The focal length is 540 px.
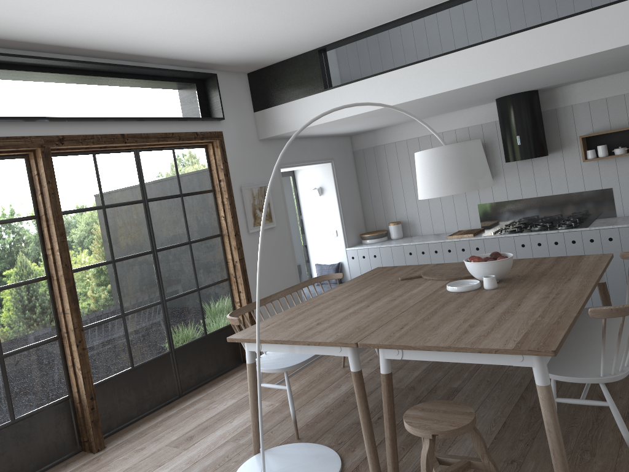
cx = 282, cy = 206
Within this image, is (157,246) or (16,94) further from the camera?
(157,246)

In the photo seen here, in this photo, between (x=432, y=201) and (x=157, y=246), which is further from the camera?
(x=432, y=201)

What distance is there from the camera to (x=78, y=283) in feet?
13.2

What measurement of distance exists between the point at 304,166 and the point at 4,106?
3.53 metres

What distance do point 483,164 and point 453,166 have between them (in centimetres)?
19

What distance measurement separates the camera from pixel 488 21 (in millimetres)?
4210

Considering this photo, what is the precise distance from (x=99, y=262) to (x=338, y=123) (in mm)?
2614

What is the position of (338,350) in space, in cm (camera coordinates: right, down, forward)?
(30, 78, 295)

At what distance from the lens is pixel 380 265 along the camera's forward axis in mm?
6461

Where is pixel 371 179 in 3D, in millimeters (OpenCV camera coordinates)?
(1147, -359, 7023)

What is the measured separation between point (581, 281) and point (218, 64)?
3.48 meters

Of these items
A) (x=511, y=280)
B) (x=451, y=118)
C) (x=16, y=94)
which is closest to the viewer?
(x=511, y=280)

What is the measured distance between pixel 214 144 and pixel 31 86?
1754 mm

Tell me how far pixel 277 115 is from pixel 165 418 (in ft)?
9.74

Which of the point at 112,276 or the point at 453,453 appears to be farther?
the point at 112,276

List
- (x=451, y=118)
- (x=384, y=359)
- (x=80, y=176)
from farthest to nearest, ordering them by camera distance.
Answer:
(x=451, y=118), (x=80, y=176), (x=384, y=359)

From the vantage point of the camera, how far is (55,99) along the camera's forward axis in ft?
13.2

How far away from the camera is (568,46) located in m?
3.84

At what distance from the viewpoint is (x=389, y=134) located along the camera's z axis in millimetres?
6809

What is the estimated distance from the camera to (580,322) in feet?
11.1

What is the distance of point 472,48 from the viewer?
4238 mm

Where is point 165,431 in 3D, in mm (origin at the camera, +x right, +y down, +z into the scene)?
(-858, 1644, 3980)

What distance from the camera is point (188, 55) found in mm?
4552
